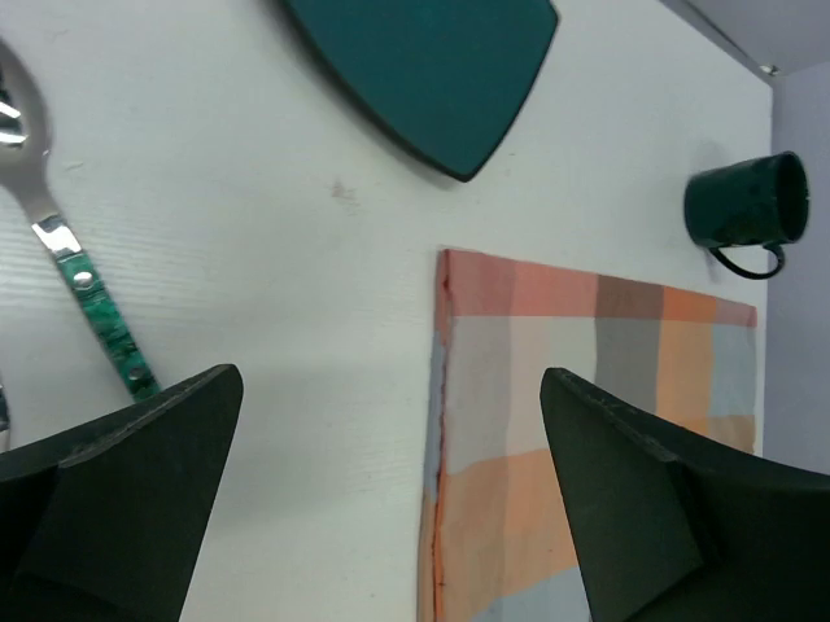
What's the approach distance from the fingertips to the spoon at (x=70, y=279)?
Roughly 6.6cm ahead of the tips.
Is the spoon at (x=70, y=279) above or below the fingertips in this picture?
The spoon at (x=70, y=279) appears above the fingertips in the picture.
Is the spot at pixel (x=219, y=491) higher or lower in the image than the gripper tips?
In the image, the spot at pixel (x=219, y=491) appears lower than the gripper tips.
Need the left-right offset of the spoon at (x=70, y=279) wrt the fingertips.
Around 13.9cm to the left.
